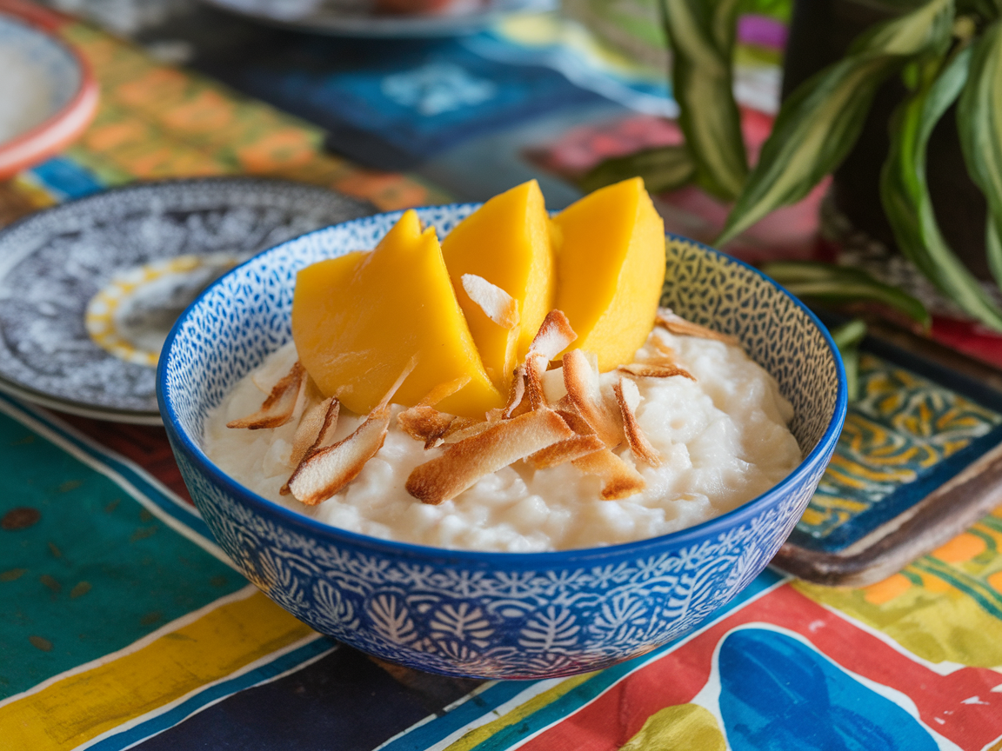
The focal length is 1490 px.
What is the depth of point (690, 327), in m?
0.36
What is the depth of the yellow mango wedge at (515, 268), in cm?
34.1
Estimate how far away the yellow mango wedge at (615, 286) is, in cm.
34.8
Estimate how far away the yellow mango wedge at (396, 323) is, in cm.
33.0
